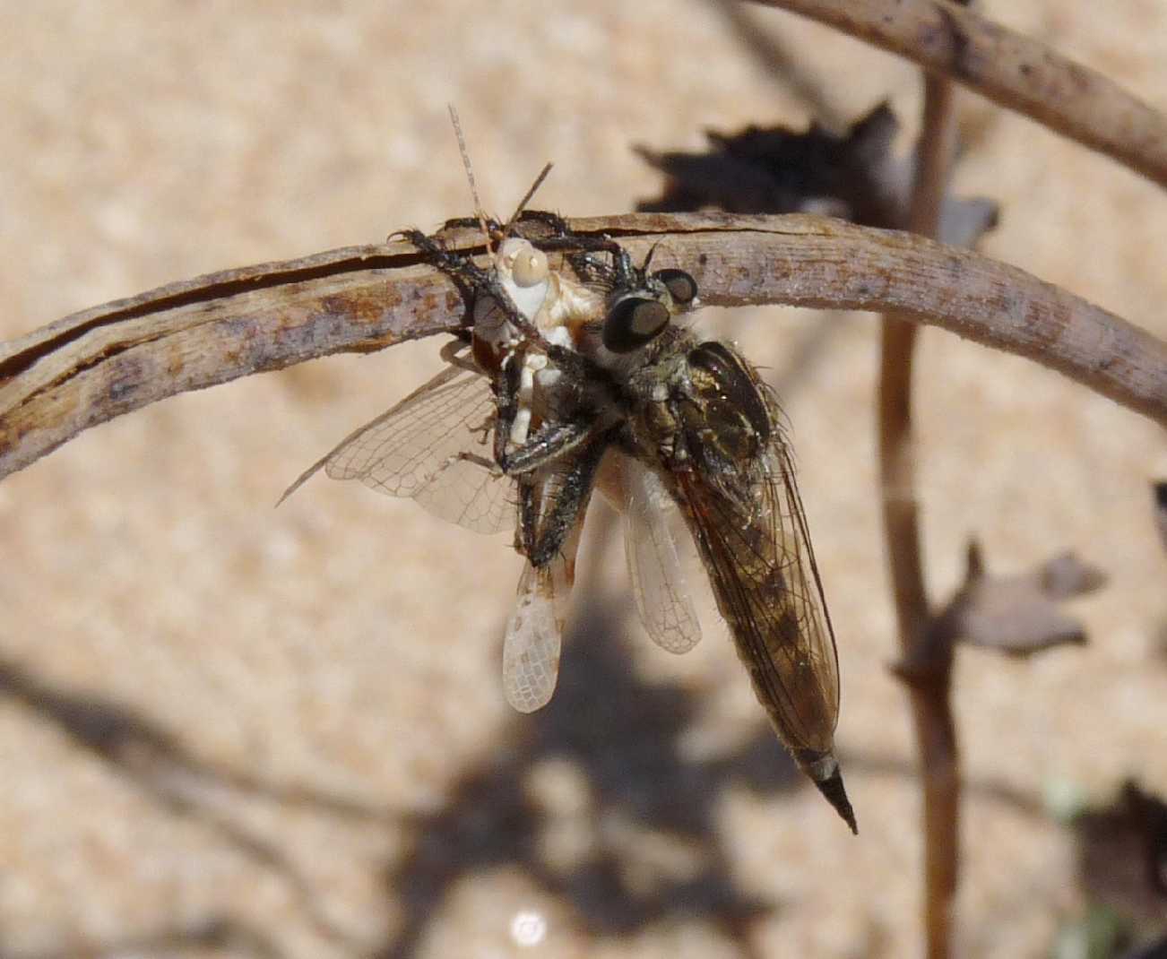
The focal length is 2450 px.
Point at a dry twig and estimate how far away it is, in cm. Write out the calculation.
Pixel: (912, 557)
Edge pixels: (927, 74), (941, 957)
Size in pixels = sqrt((941 - 927)^2 + (957 - 74)^2) = 883 px
True size: about 3.5 cm
Depth = focal length * true size / size in pixels = 2450 * 3.5 / 883 = 9.7 cm
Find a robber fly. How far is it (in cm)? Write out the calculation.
Pixel: (630, 444)
Edge pixels: (406, 235), (854, 827)
Size in pixels = sqrt((854 - 406)^2 + (827 - 235)^2) = 742 px
True size: about 2.6 cm
Depth = focal length * true size / size in pixels = 2450 * 2.6 / 742 = 8.6 cm
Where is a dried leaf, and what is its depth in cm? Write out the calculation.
Pixel: (808, 177)
Edge pixels: (636, 150), (993, 205)
Size in pixels = sqrt((993 - 636)^2 + (205 - 150)^2) = 361 px
True size: about 1.3 cm
Depth = focal length * true size / size in pixels = 2450 * 1.3 / 361 = 8.8 cm
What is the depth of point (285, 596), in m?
0.115
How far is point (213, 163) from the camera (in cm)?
12.3
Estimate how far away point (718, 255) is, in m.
0.070
